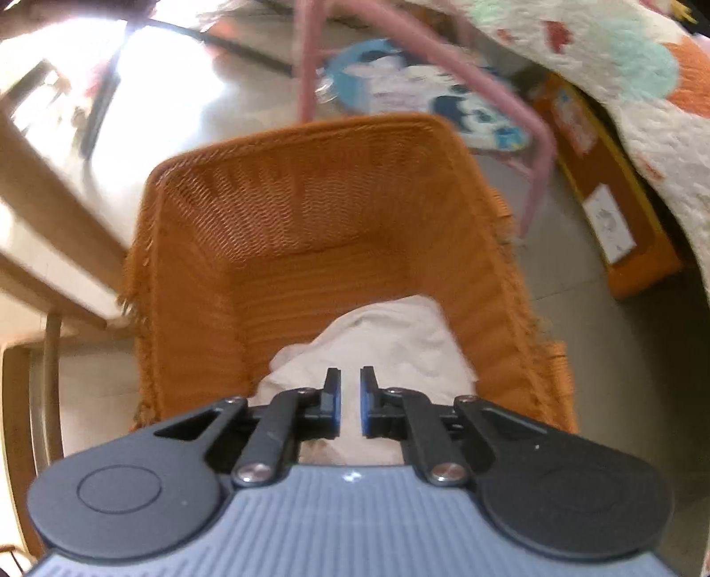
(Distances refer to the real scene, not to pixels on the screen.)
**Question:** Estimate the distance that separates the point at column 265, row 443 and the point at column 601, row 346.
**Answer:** 51.3 cm

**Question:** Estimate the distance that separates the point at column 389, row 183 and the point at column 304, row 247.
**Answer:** 13.2 cm

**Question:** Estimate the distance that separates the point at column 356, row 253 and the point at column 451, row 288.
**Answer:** 13.6 cm

